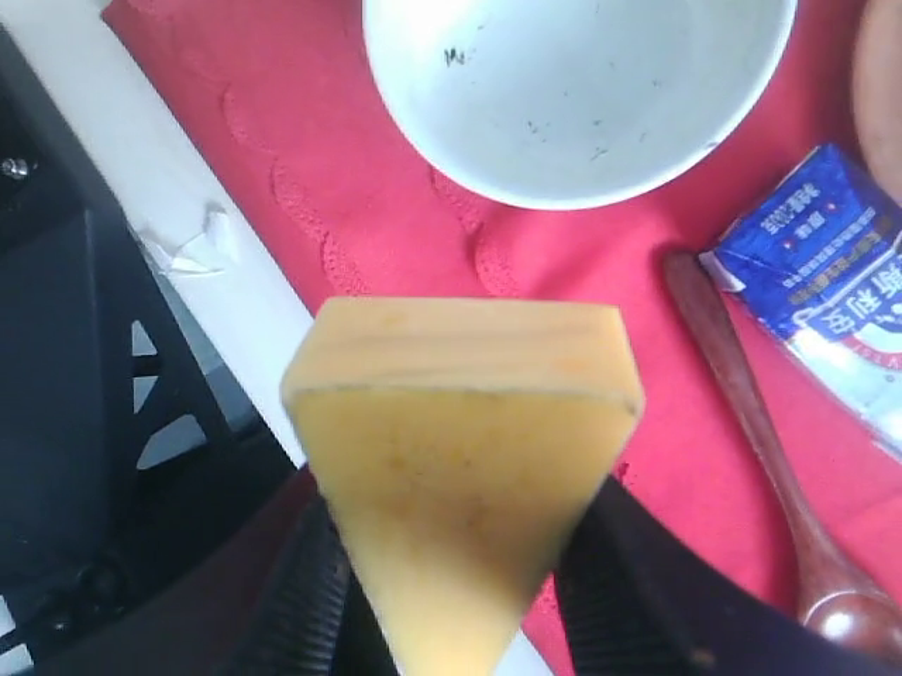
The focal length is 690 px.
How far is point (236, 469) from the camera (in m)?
0.316
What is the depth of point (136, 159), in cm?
30.6
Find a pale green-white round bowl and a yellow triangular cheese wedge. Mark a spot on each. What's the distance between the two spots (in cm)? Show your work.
Pale green-white round bowl: at (579, 86), depth ~ 25.5 cm
Yellow triangular cheese wedge: at (465, 423), depth ~ 8.6 cm
Offset across the image ~ 10.7 cm
Depth offset = 25.5 - 8.6 = 16.9 cm
Distance = sqrt(offset across the image**2 + depth offset**2) = sqrt(10.7**2 + 16.9**2) = 20.0 cm
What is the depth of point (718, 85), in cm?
21.6
